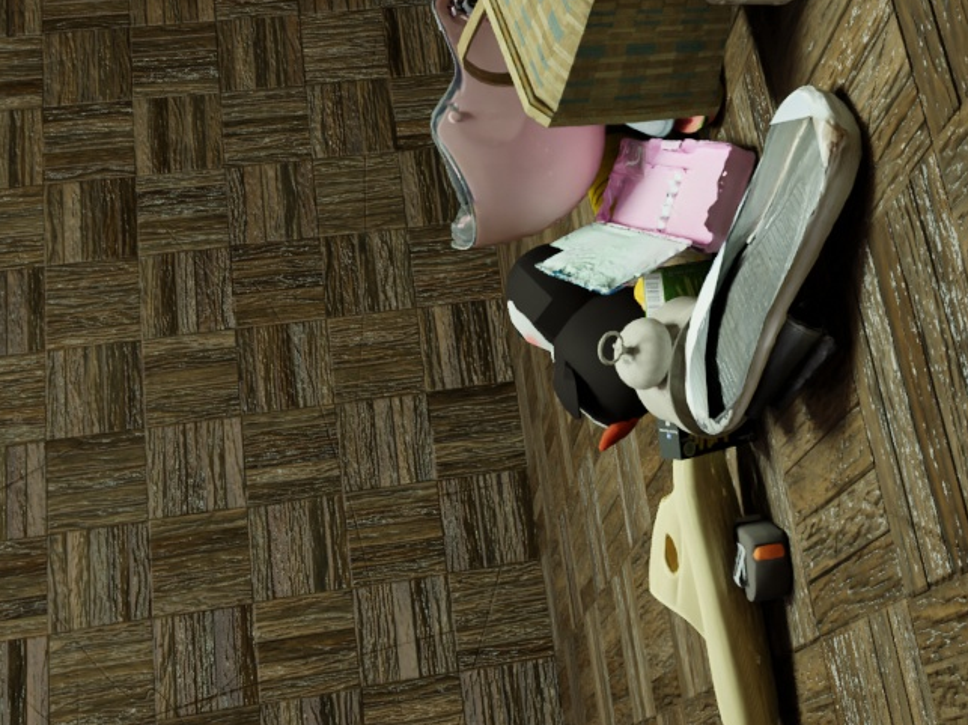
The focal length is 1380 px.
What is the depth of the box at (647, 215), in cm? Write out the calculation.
Opposite edges: (708, 140), (601, 294)
Actual span parallel to the image plane ≈ 15.0 cm
Span in pixels = sqrt((708 - 601)^2 + (294 - 140)^2) = 188 px
Distance = focal length * actual span / span in pixels = 1380 * 15.0 / 188 = 110.1 cm
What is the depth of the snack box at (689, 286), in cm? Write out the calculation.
Opposite edges: (661, 268), (712, 452)
Actual span parallel to the image plane ≈ 15.0 cm
Span in pixels = sqrt((712 - 661)^2 + (452 - 268)^2) = 191 px
Distance = focal length * actual span / span in pixels = 1380 * 15.0 / 191 = 108.4 cm
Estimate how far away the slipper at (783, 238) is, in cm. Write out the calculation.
Opposite edges: (835, 96), (698, 426)
Actual span parallel to the image plane ≈ 23.0 cm
Span in pixels = sqrt((835 - 698)^2 + (426 - 96)^2) = 357 px
Distance = focal length * actual span / span in pixels = 1380 * 23.0 / 357 = 88.9 cm
